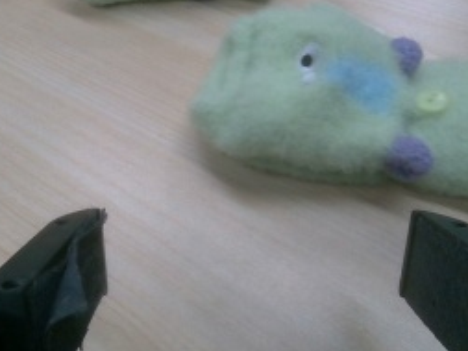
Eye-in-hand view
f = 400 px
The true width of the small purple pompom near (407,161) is 0.015 metres.
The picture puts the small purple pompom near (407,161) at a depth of 0.136 metres.
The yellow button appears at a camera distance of 0.149 metres.
